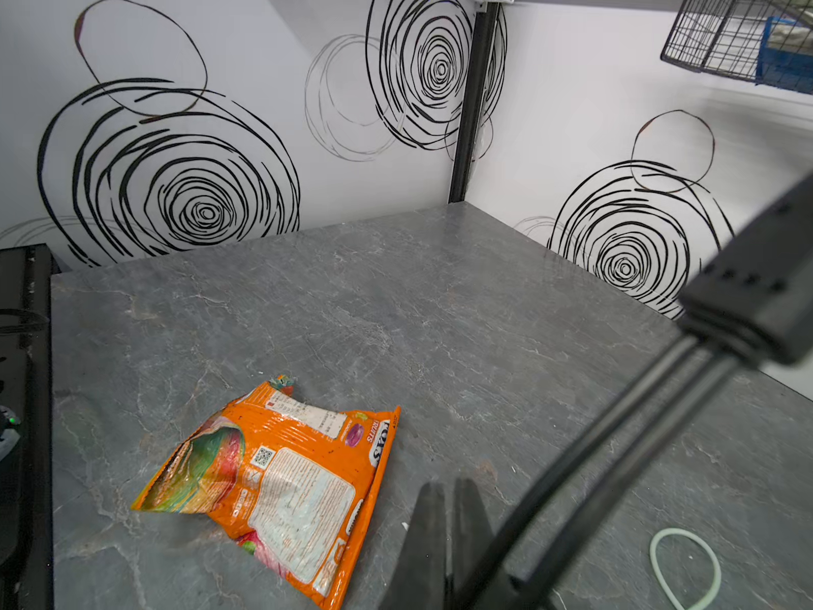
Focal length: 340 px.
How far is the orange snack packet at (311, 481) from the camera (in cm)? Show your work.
Physical span: about 13.7 cm
Endpoints: (202, 424), (372, 514)
Span in pixels = sqrt((372 - 202)^2 + (514 - 424)^2) = 192 px
Distance = focal length * physical span / span in pixels = 340 * 13.7 / 192 = 24.3 cm
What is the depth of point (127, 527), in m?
0.232
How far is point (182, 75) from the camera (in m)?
0.452
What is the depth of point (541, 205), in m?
0.741
